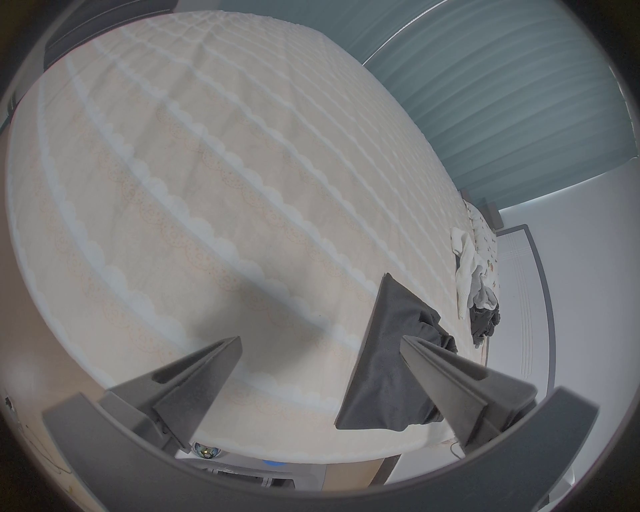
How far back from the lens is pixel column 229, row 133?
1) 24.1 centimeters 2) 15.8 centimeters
2
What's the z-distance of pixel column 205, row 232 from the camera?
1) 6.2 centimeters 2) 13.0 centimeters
2
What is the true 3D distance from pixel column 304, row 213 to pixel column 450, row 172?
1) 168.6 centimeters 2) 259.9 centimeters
1
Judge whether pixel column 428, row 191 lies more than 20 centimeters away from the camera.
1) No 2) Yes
2
